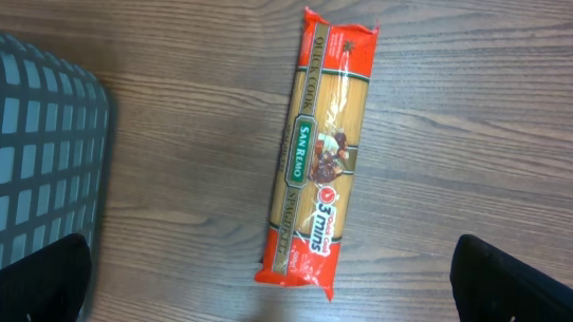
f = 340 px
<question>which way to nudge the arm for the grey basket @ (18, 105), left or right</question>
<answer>left</answer>
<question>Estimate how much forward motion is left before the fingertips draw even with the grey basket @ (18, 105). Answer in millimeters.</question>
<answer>159 millimetres</answer>
